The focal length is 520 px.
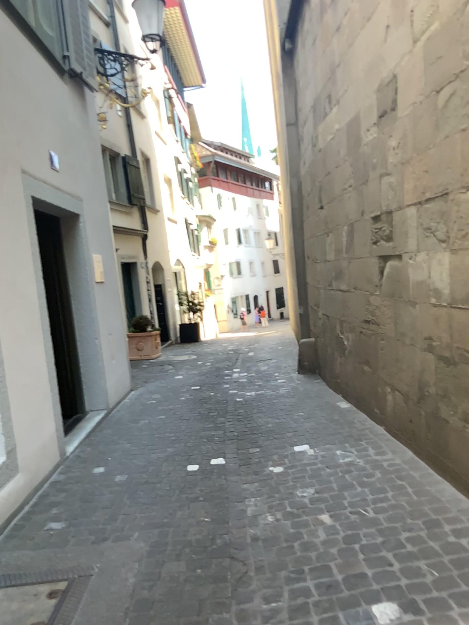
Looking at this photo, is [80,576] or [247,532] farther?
[247,532]

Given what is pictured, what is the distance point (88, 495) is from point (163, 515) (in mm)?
660

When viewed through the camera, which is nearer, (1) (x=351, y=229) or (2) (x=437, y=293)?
(2) (x=437, y=293)

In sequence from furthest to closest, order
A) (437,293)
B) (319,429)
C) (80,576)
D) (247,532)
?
(319,429), (437,293), (247,532), (80,576)

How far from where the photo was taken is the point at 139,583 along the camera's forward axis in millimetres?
2320

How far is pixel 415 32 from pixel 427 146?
2.25ft

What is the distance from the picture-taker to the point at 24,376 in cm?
351

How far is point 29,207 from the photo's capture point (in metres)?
3.85

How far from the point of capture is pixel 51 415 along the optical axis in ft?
12.8

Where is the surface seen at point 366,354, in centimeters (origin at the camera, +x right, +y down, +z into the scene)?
(108, 36, 431)

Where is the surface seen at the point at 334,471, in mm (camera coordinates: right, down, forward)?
(641, 1037, 3359)

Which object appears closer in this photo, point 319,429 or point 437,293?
point 437,293

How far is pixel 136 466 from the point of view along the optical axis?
12.6 feet

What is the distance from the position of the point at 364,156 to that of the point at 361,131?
0.65 ft

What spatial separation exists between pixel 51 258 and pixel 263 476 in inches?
115

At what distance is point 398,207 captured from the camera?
11.2ft

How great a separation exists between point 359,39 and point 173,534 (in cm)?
371

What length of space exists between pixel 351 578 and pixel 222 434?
238 cm

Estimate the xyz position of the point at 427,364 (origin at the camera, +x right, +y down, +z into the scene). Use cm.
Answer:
(116, 32, 313)

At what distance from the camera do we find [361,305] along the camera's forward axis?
4371mm

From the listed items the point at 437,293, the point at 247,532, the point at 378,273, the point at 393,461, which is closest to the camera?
the point at 247,532

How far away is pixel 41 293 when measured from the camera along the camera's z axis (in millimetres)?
3949

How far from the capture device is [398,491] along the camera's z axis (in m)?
2.94
